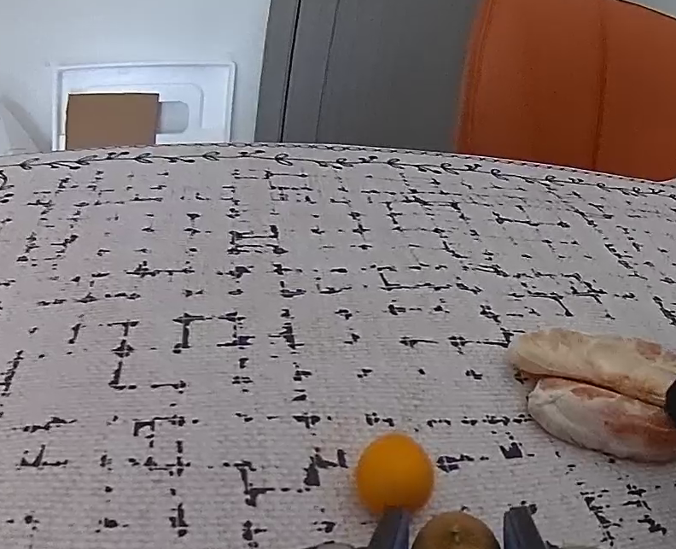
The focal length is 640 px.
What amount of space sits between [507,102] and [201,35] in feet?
3.56

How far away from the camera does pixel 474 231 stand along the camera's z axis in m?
0.36

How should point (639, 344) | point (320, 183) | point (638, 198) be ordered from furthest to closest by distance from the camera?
1. point (638, 198)
2. point (320, 183)
3. point (639, 344)

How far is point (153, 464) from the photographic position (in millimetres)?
185

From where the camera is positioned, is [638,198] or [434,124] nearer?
[638,198]

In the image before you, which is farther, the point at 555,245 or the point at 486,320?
the point at 555,245

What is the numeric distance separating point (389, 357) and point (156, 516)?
11.0 cm

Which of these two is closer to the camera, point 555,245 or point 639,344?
point 639,344

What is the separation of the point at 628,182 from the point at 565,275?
8.79 inches

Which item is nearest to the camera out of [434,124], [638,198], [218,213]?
[218,213]

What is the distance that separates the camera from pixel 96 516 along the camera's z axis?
166 millimetres

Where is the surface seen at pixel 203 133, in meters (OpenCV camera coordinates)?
(-0.355, -0.368, 1.605)

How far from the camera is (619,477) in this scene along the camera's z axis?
0.20 m

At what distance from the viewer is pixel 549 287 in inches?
12.26

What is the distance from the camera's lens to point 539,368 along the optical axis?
0.763 ft

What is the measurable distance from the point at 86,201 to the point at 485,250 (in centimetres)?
22.8

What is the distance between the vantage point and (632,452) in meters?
0.21

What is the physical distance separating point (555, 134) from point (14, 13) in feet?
4.50

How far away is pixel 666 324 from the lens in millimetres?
296

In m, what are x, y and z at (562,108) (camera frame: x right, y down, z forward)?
(0.264, -0.210, 0.726)

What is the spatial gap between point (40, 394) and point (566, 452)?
191 millimetres

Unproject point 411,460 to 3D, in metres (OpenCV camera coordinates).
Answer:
(0.021, 0.054, 0.177)

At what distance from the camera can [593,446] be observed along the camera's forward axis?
8.29 inches
